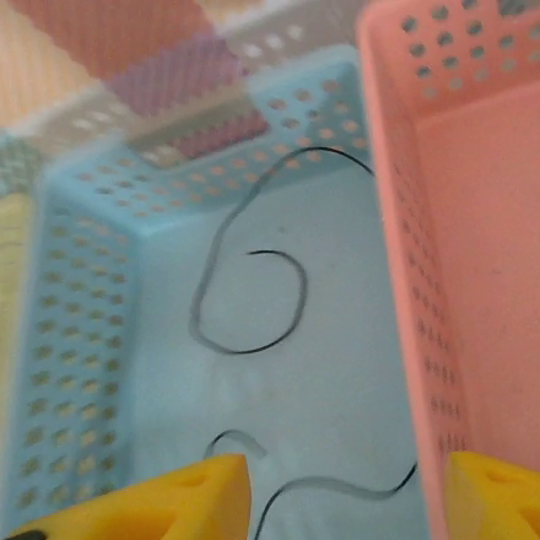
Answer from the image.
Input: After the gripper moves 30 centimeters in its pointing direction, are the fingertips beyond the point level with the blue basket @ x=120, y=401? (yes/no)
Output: Yes.
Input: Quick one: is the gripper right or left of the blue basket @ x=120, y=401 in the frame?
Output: Right.
